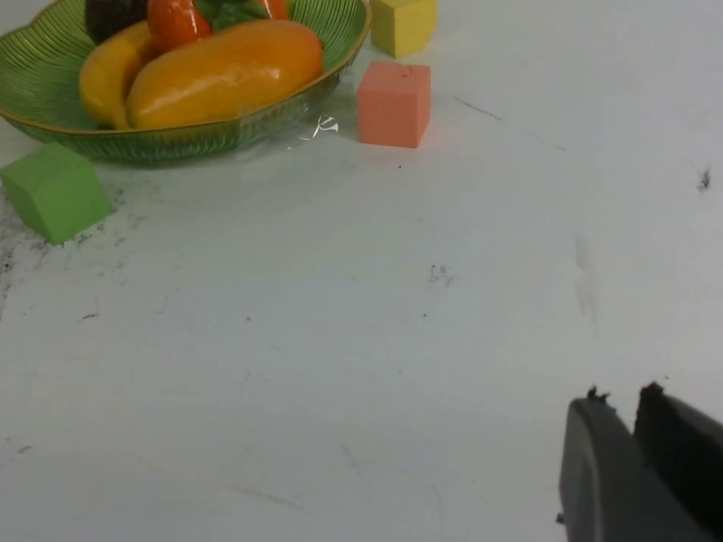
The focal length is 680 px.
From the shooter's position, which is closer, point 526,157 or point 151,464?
point 151,464

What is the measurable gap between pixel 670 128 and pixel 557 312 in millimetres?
167

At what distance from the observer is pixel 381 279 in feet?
1.049

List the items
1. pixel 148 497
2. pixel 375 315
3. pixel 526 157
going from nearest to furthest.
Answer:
pixel 148 497
pixel 375 315
pixel 526 157

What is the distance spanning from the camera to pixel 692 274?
0.306 meters

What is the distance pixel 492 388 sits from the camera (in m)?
0.268

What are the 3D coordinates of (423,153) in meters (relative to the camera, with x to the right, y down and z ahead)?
(0.036, -0.068, 0.395)

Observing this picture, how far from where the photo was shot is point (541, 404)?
10.28 inches

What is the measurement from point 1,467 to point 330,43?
0.345 m

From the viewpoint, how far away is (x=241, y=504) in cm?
23.9

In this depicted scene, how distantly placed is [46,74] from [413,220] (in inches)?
11.65

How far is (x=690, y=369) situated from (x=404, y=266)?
0.421 ft

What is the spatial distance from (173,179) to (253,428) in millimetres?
187

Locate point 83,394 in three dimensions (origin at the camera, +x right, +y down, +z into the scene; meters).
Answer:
(-0.115, 0.051, 0.282)

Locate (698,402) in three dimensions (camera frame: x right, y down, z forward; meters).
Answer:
(0.126, 0.049, 0.257)

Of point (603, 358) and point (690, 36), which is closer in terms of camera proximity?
point (603, 358)

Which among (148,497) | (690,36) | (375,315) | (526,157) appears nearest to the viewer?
(148,497)

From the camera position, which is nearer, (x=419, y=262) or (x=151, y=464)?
(x=151, y=464)

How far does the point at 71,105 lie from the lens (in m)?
0.459

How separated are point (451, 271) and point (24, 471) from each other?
0.642 ft

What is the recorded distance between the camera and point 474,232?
339 millimetres

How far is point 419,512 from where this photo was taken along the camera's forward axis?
0.232m

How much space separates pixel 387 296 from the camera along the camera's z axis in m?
0.311
